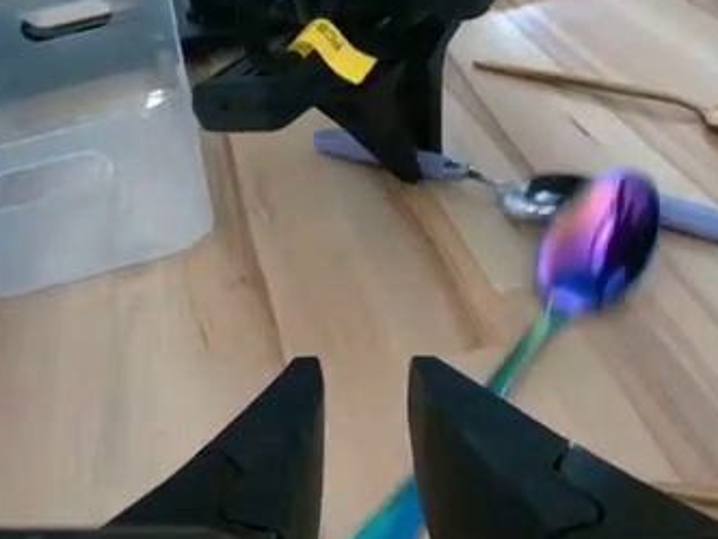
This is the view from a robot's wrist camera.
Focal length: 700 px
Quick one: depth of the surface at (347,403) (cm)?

Approximately 26.9 cm.

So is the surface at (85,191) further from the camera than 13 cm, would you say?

Yep.

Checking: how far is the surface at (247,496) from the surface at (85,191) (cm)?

Approximately 27.1 cm.

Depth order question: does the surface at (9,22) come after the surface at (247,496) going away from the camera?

Yep.

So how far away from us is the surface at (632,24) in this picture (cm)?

Approximately 47.6 cm.

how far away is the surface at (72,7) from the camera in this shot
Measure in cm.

Approximately 43.6 cm.

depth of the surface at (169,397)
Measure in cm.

Approximately 27.9 cm.

